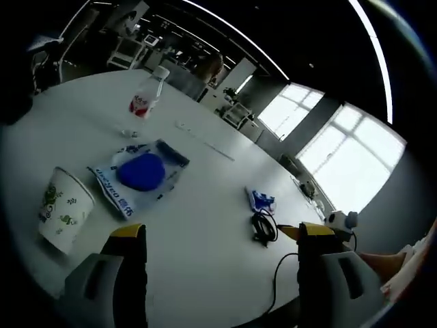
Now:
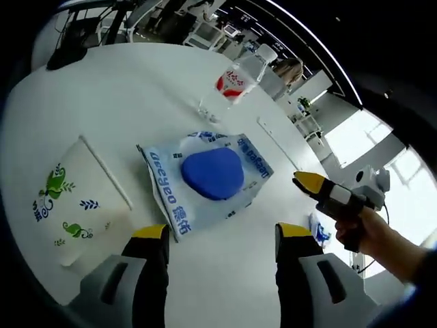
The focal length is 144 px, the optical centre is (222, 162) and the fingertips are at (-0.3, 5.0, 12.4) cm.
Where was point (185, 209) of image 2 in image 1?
[126, 200]
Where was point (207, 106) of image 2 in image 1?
[128, 125]
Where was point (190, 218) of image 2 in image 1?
[131, 205]
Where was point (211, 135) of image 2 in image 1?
[134, 147]
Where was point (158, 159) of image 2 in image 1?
[101, 173]
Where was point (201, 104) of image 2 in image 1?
[123, 125]
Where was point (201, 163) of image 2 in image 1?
[132, 169]
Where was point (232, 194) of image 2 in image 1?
[158, 184]
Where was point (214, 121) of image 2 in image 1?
[135, 136]
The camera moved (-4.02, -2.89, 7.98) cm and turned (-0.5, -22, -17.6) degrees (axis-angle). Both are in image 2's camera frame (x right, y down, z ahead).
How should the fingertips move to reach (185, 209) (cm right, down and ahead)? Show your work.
In image 1: (126, 200)
Lens distortion: large, but it has little effect on this depth
With the camera's turn undone = (126, 200) rotated by (0.5, 22, 17.6) degrees = (186, 175)
Shift in y = 175 − 209 = -34 px
Pixels from centre = 175 − 162 = 13 px
Depth = (focal length × move down − pixels from centre × move ahead) ÷ shift = (144 × (-2.89) − 13 × 7.98) ÷ (-34) = (-416.16 − 103.74) ÷ (-34) = -519.9 ÷ (-34) = 15.3 cm
Right of the camera ≈ -4.2 cm
Down from the camera ≈ 5.3 cm
From the fingertips = (right, down, depth) − fingertips = (-4.2, 5.3, 15.3) − (-0.3, 5.0, 12.4) = (-3.9, 0.3, 2.9) cm
Between the fingers? no
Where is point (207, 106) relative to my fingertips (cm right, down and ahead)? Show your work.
In image 1: (128, 125)
Lens distortion: too large to triangulate
Estimated depth ≈ 24.1 cm
Right of the camera ≈ -2.6 cm
Down from the camera ≈ -9.9 cm
From the fingertips = (right, down, depth) − fingertips = (-2.6, -9.9, 24.1) − (-0.3, 5.0, 12.4) = (-2.3, -14.9, 11.7) cm
Between the fingers? no
